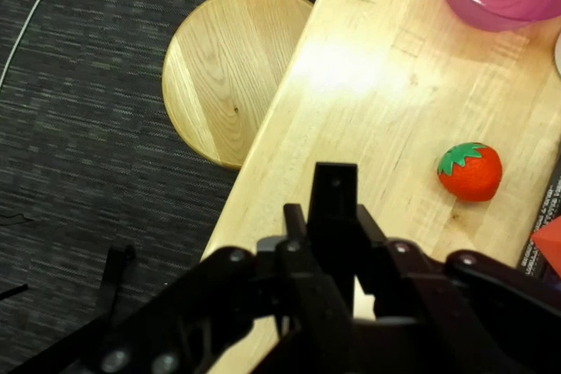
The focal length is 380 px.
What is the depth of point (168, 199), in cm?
142.7
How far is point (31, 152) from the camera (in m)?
1.499
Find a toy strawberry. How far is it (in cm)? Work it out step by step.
Location: (473, 174)
Edges: (469, 142), (469, 201)
Apparent size = 201 − 142 = 59 px
True size ≈ 4.8 cm
Depth = focal length × true size / apparent size = 380 × 4.8 / 59 = 30.9 cm
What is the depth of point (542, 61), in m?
0.330
